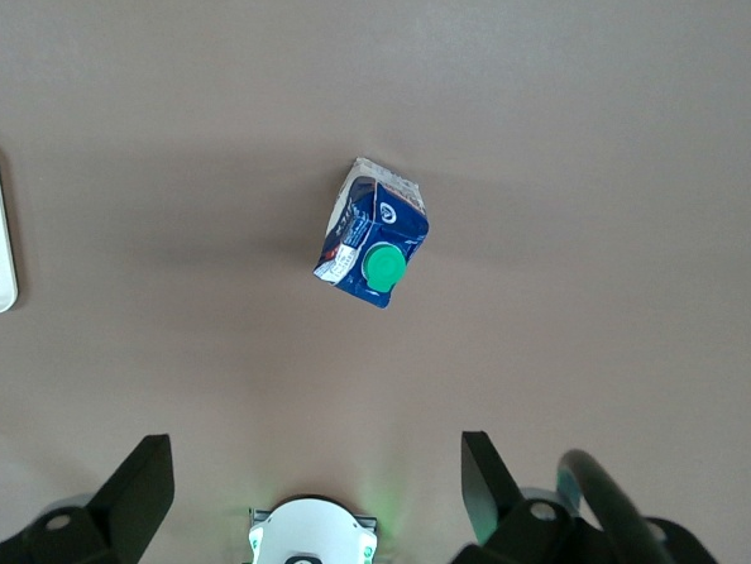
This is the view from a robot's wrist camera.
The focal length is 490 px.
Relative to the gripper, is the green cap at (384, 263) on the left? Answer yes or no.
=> No
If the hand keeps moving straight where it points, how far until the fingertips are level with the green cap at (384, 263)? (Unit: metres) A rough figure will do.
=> 0.21
